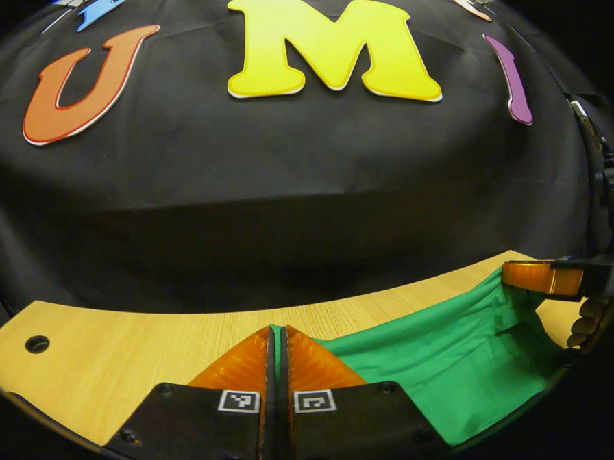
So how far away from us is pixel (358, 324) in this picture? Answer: 10 inches
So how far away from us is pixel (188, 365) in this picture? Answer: 7 inches
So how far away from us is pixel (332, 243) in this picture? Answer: 12 inches
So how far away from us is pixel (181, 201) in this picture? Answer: 9 inches
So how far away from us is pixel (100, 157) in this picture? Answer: 7 inches
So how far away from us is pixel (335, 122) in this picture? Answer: 9 inches
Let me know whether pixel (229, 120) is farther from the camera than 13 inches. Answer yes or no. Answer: No
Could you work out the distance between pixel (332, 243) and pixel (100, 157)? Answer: 14 inches
